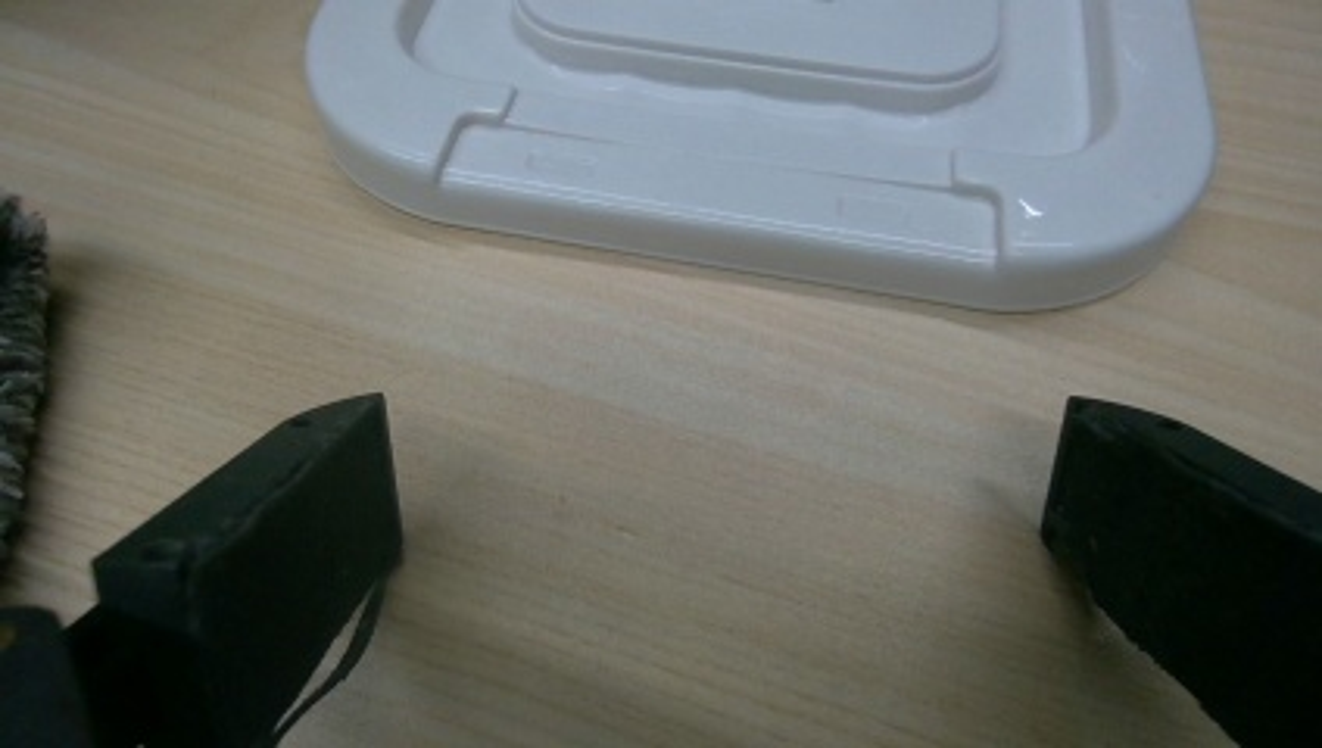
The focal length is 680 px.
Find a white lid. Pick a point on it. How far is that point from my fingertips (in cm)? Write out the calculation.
Where the fingertips would meet: pixel (713, 413), depth ≈ 11.2 cm
White lid: pixel (749, 126), depth ≈ 13.0 cm
Ahead = object depth - fingertip depth = 13.0 - 11.2 = 1.8 cm
Right of the fingertips ≈ 0.8 cm
Down from the fingertips ≈ -5.4 cm
Distance = √(ahead² + right² + down²) = √(1.8² + 0.8² + (-5.4)²) = 5.7 cm
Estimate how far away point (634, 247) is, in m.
0.120
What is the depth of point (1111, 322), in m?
0.113
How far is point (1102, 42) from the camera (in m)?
0.130
